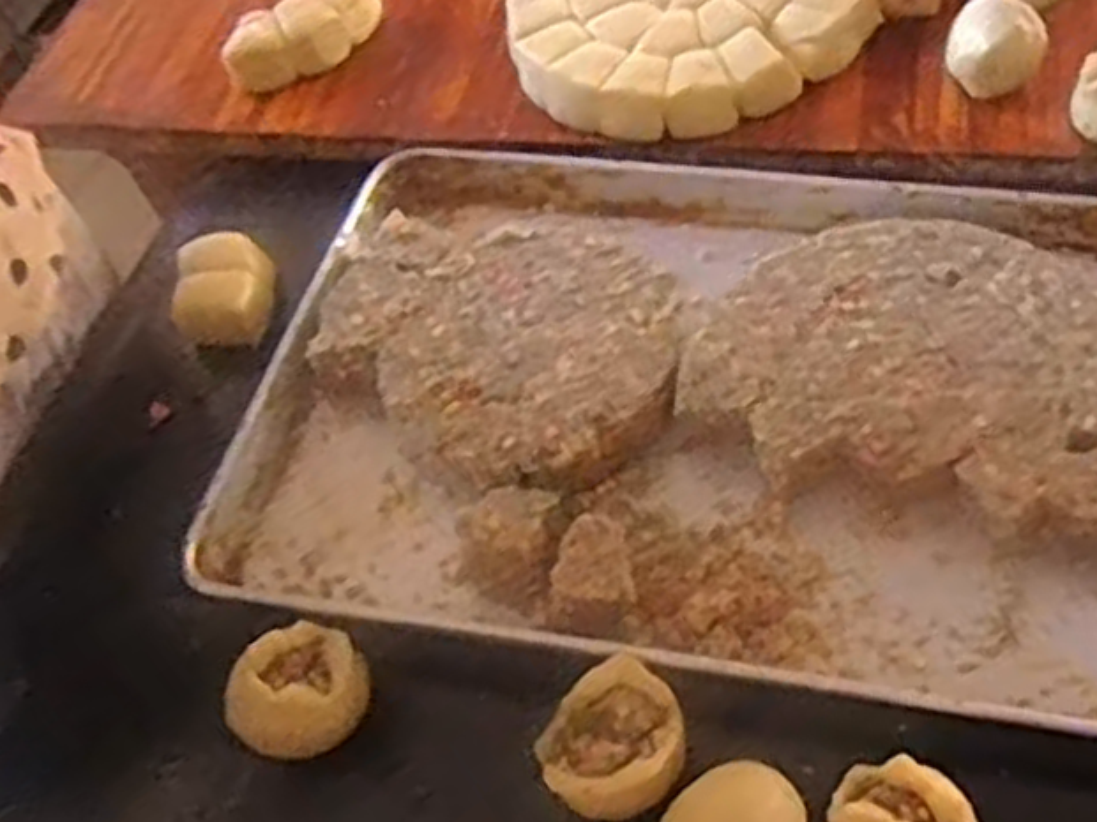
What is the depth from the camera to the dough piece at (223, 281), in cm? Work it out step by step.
Edge pixels: (223, 230), (223, 347)
True size across the view ≈ 9.0 cm
Size in the image = 347 − 230 = 117 px
Focal length ≈ 1200 px
Depth = focal length × true size / size in the image = 1200 × 9.0 / 117 = 92.3 cm
